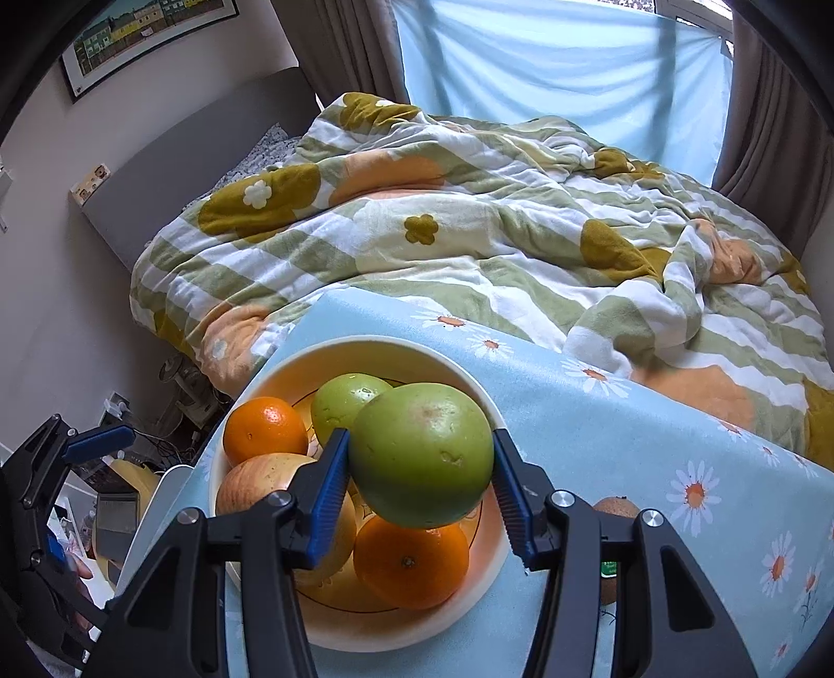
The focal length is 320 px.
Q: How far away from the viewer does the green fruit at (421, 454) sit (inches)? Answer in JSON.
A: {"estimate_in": 3.5}
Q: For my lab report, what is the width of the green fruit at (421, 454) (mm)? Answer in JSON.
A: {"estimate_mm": 47}
